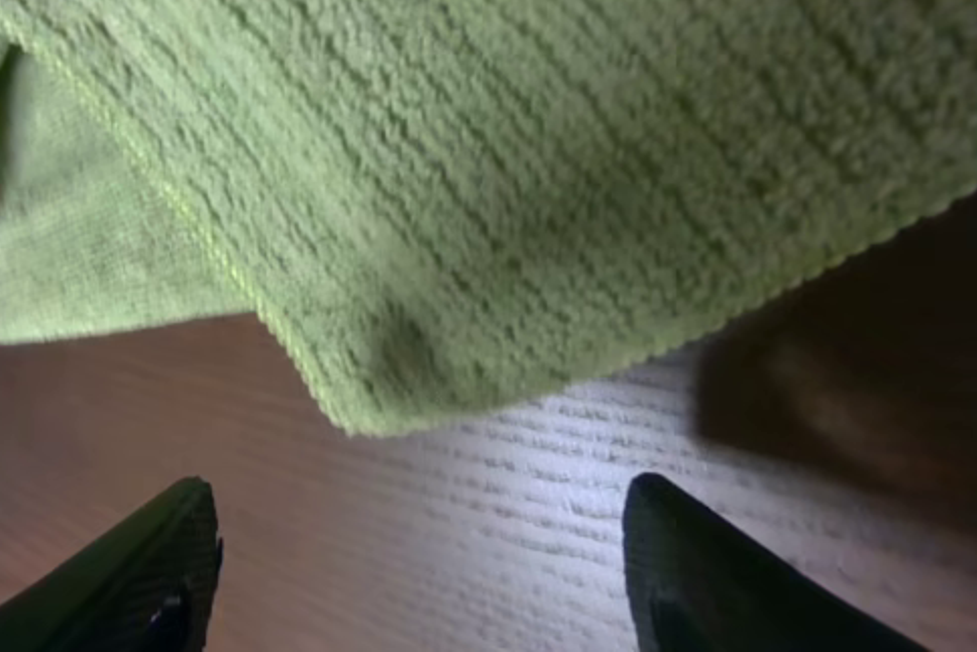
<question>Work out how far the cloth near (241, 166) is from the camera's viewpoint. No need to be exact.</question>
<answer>about 4in</answer>
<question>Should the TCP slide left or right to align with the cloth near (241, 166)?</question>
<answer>left</answer>
